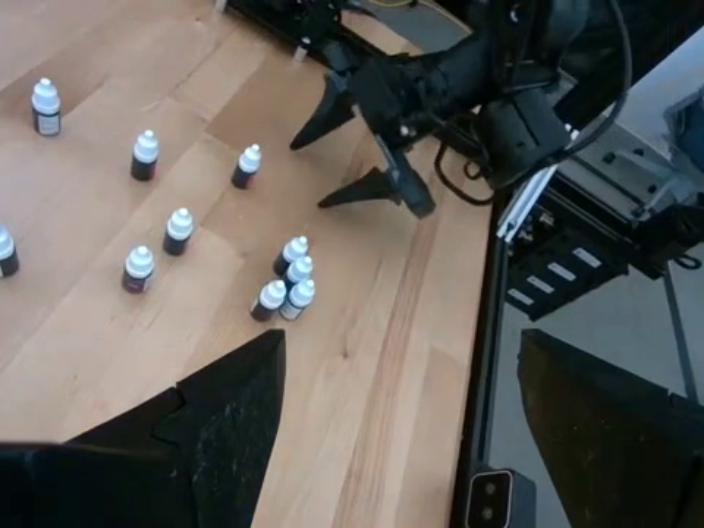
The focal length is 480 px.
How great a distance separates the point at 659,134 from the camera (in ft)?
9.157

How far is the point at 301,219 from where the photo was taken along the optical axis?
1.484 ft

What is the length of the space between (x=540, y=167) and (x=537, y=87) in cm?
6.6

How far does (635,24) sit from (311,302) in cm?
42.1

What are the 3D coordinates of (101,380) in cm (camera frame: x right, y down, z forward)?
(-16.4, 7.6, 30.5)

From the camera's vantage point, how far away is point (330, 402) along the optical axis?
14.65 inches

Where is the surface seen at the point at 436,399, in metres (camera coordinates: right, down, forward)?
(0.075, 0.120, 0.421)

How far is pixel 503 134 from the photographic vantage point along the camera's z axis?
396mm

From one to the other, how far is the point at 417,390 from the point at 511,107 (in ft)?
0.825

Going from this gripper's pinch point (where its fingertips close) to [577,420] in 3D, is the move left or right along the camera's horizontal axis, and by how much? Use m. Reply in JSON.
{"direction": "right", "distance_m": 0.026}

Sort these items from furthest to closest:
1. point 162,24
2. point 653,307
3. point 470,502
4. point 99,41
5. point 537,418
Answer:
1. point 653,307
2. point 162,24
3. point 99,41
4. point 470,502
5. point 537,418

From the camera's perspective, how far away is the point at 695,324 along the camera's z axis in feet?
7.815

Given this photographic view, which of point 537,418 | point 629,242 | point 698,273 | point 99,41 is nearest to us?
point 537,418

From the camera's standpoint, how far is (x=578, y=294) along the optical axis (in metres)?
0.737

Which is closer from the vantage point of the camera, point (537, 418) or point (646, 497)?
point (646, 497)

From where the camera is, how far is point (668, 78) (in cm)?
266.3

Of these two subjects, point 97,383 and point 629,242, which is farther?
point 629,242

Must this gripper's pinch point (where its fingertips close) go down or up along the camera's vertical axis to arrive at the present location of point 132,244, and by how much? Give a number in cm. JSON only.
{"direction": "up", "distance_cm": 3.5}

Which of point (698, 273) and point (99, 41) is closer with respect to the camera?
point (99, 41)

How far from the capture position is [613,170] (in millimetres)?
2861

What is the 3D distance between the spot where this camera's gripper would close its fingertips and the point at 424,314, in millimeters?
361

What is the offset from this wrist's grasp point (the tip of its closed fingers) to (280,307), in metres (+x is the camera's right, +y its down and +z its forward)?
(-0.065, 0.015, 0.271)

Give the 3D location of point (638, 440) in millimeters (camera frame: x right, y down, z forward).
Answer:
(37, 23, 61)

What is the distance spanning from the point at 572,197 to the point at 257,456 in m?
0.684

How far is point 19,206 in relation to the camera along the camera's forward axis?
336 mm

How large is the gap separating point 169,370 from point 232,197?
0.553 feet

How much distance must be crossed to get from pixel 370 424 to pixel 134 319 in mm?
197
